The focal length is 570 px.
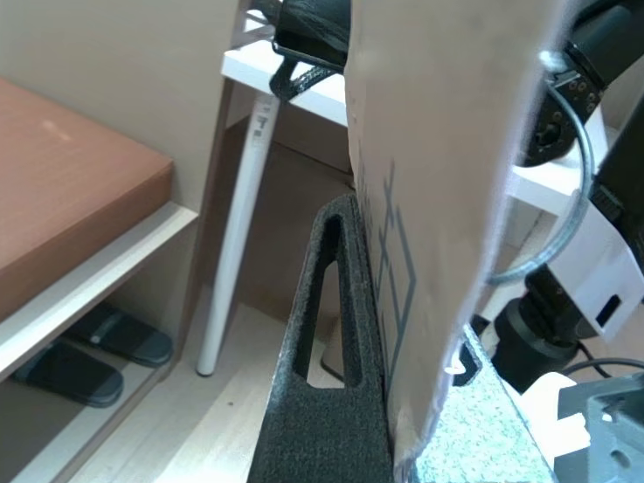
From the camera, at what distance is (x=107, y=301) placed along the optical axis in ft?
3.943

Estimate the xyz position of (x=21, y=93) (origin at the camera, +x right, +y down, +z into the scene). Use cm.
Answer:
(-52.8, -25.9, 98.3)

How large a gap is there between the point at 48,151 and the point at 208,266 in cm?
39.1

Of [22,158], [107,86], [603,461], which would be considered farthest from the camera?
[107,86]

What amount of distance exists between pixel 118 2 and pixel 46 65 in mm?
206

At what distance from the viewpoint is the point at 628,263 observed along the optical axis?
446 mm

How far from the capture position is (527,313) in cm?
54.7

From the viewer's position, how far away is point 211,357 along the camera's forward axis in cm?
121.4

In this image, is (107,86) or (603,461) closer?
(603,461)

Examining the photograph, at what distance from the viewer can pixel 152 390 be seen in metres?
1.167

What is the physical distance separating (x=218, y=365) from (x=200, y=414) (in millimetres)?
138

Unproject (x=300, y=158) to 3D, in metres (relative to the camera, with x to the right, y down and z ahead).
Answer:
(-0.080, -0.299, 2.060)

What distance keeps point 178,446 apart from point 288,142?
1.199 meters

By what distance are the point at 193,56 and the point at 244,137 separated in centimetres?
18.2

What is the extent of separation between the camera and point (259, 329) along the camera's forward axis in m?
1.405

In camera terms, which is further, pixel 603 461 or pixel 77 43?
pixel 77 43

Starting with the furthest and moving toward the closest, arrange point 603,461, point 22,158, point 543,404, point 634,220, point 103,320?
point 103,320
point 22,158
point 634,220
point 543,404
point 603,461

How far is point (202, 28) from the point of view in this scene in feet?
2.749

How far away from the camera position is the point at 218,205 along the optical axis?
105.2cm

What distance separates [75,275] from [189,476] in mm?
485

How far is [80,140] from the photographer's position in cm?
91.1

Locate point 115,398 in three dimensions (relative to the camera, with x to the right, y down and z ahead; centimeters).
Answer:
(-38.9, 29.7, 106.4)

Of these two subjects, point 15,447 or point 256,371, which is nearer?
point 15,447
